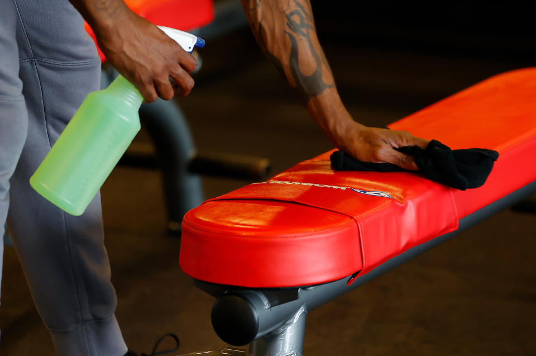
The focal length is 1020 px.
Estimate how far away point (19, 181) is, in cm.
148.2
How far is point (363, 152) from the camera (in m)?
1.509
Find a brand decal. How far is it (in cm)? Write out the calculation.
Location: (326, 186)
Edge pixels: (254, 183), (391, 197)
Apparent size = √((391 - 254)² + (197 - 183)²) = 138 px
Physical size ≈ 18.8 cm
Depth = focal length × physical size / apparent size = 1020 × 18.8 / 138 = 139.0 cm
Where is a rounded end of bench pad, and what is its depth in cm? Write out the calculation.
Location: (268, 243)
Edge pixels: (181, 242), (360, 248)
Apparent size = √((360 - 181)² + (248 - 242)²) = 179 px
Physical size ≈ 22.8 cm
Depth = focal length × physical size / apparent size = 1020 × 22.8 / 179 = 129.9 cm
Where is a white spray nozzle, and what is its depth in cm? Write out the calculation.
Location: (183, 38)
Edge pixels: (156, 26), (202, 47)
Apparent size = √((202 - 156)² + (47 - 26)²) = 51 px
Physical size ≈ 6.5 cm
Depth = focal length × physical size / apparent size = 1020 × 6.5 / 51 = 130.0 cm
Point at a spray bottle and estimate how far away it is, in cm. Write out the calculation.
Location: (95, 140)
Edge pixels: (49, 200), (180, 31)
Apparent size = √((180 - 49)² + (200 - 31)²) = 214 px
Physical size ≈ 26.8 cm
Depth = focal length × physical size / apparent size = 1020 × 26.8 / 214 = 127.7 cm
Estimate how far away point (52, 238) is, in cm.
152.1
